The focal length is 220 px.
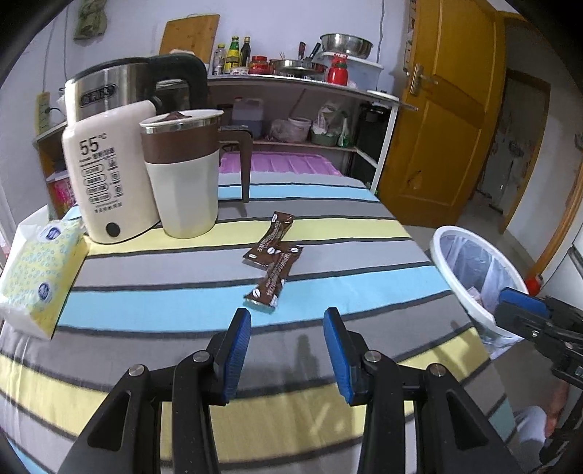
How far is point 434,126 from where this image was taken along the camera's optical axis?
0.88 metres

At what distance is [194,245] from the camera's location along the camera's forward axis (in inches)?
9.32

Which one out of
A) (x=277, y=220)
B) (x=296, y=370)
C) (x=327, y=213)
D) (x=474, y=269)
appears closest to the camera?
(x=296, y=370)

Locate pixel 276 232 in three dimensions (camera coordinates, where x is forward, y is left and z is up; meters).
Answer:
(0.252, 0.014, 0.026)

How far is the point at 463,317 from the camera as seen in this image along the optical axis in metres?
0.20

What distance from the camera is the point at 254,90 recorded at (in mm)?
941

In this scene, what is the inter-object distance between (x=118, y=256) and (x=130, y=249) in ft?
0.06

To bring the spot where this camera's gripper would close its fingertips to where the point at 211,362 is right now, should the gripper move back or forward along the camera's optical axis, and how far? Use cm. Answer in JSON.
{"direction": "back", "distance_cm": 5.7}

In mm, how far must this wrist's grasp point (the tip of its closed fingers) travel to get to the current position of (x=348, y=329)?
76

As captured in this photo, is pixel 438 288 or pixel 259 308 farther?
pixel 438 288

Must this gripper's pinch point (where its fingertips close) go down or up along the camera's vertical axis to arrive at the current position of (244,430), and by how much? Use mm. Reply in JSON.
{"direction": "down", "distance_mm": 79}

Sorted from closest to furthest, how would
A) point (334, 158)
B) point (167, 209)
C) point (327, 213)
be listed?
point (167, 209) < point (327, 213) < point (334, 158)

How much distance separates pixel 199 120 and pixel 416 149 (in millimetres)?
1211

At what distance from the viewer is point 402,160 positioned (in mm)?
1025

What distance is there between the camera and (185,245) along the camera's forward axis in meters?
0.23

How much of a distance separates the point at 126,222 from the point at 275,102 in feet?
3.75

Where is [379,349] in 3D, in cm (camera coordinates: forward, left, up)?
(16.5, -7.6, -8.0)

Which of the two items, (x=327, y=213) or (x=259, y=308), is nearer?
(x=259, y=308)

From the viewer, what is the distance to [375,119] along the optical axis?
107.6 centimetres

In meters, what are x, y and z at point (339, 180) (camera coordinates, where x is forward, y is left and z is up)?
(0.413, -0.098, 0.145)

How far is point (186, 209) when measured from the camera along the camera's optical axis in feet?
0.71

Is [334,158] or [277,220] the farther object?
[334,158]

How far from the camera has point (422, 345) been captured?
0.554 ft

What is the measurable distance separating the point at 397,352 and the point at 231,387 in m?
0.15

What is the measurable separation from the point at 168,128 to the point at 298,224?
0.19m

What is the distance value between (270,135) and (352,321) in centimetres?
109.2

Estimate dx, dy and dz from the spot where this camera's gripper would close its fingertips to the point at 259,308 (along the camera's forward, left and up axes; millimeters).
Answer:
(56, 25, -11)
